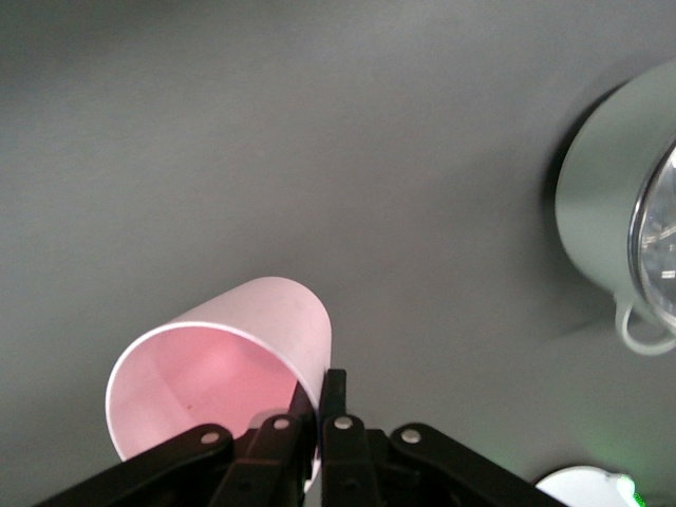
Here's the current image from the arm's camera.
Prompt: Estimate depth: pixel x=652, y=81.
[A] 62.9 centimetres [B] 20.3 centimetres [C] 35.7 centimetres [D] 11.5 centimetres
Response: [C] 35.7 centimetres

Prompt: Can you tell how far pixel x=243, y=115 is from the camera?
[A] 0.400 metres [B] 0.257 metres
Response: [A] 0.400 metres

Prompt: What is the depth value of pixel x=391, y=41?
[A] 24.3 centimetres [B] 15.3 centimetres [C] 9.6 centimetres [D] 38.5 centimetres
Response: [D] 38.5 centimetres

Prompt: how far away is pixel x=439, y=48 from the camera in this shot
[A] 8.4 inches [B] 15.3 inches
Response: [B] 15.3 inches

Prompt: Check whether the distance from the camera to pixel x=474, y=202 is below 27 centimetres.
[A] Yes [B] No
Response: [B] No

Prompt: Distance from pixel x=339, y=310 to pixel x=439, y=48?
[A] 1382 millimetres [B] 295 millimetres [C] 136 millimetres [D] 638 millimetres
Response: [B] 295 millimetres

